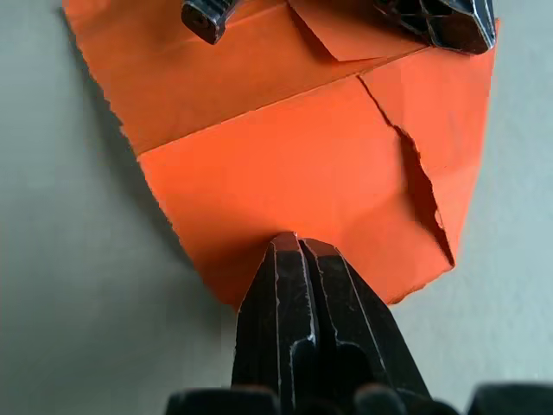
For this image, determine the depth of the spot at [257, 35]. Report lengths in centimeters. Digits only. 11.3
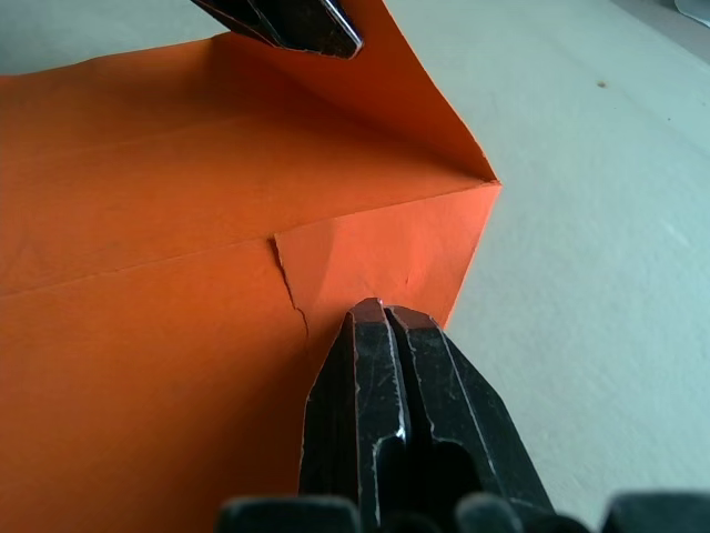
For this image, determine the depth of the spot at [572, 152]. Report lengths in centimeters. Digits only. 15.1
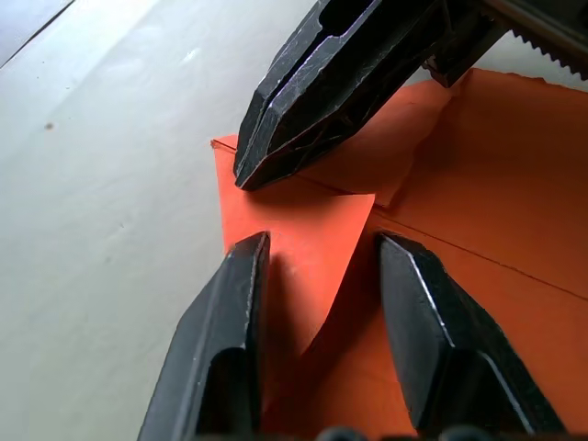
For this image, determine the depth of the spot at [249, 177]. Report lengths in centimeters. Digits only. 11.0
